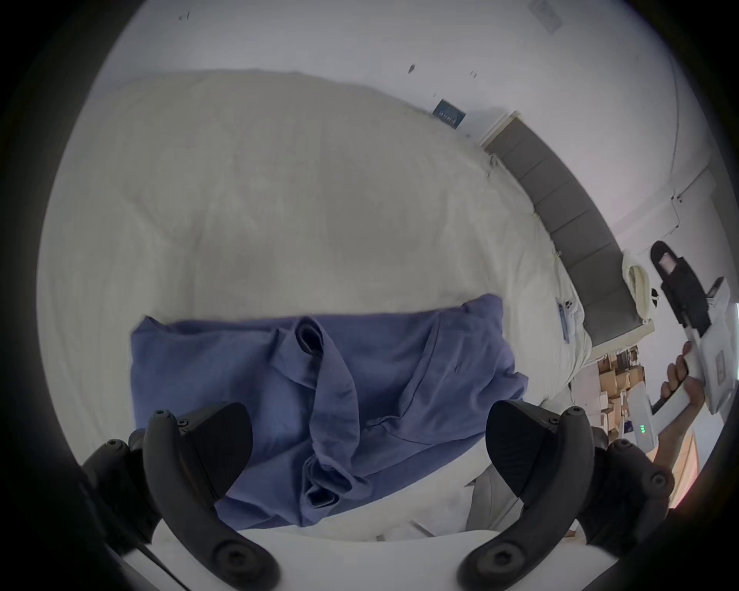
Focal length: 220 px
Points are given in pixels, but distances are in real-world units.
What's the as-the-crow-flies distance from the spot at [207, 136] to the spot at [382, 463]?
47.8 cm
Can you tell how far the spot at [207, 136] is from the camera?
21.0 cm
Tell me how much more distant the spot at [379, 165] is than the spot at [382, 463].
19.1 cm
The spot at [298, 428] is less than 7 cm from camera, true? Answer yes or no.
No
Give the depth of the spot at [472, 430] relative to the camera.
20.3 cm
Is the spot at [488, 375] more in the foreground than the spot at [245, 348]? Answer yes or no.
No
